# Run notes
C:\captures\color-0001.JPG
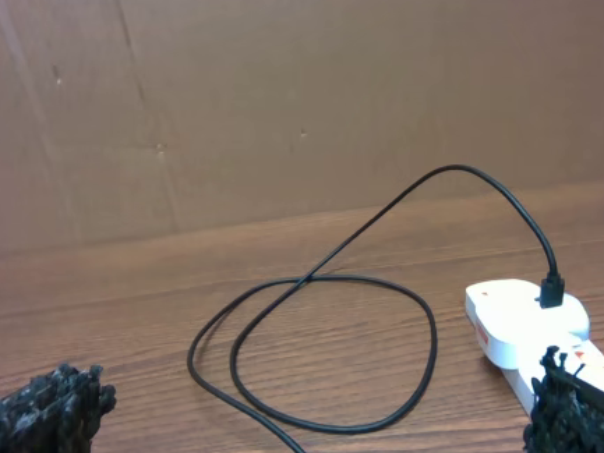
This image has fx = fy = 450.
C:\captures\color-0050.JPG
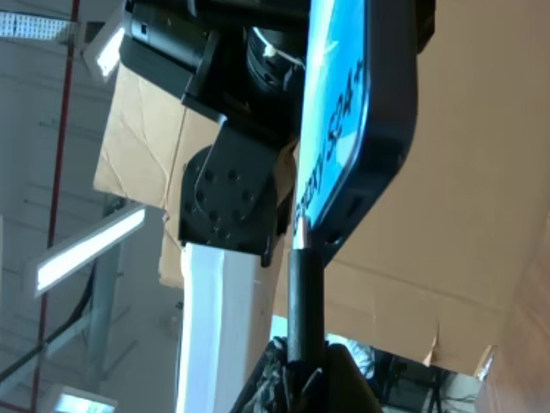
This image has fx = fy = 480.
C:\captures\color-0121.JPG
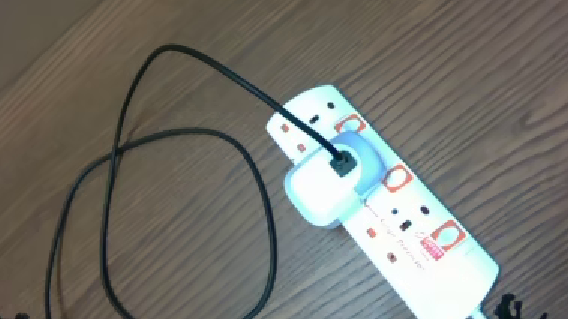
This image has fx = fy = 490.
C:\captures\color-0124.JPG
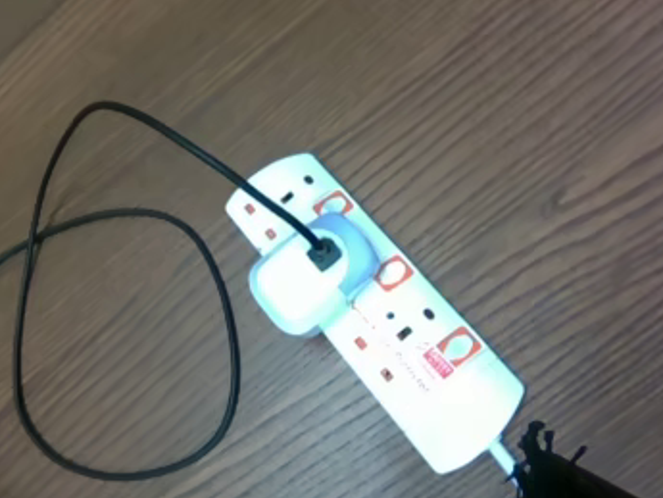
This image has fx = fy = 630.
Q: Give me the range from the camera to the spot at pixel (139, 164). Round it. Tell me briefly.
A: 45 cm from the camera.
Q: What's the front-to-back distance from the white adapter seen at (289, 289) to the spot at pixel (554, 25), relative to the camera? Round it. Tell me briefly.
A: The spot at pixel (554, 25) is farther by 7 cm.
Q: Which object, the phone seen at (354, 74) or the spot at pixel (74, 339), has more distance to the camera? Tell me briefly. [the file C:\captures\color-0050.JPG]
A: The spot at pixel (74, 339) is farther.
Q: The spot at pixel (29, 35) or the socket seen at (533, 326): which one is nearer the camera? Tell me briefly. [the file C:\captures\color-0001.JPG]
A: The socket seen at (533, 326) sits closer.
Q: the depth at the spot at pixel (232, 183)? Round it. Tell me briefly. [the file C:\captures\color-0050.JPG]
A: It's roughly 28 cm from the lens.
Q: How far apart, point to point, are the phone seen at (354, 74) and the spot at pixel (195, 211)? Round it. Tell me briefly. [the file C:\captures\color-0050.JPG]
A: My estimate is 23 cm.
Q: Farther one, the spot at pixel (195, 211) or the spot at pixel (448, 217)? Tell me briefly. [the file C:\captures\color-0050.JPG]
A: The more distant is the spot at pixel (448, 217).
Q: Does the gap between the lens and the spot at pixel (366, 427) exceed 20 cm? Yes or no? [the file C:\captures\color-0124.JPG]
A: yes
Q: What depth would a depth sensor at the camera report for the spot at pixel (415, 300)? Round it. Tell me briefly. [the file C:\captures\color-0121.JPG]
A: That's 34 cm.
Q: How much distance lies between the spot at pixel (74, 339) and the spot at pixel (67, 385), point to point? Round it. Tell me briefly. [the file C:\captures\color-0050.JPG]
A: Somewhere around 38 cm.
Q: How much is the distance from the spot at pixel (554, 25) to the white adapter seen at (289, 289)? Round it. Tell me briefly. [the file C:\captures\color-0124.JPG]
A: Looks like 24 cm.
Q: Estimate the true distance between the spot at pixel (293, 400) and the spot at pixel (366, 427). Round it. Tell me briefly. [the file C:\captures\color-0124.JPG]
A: 5 cm or so.
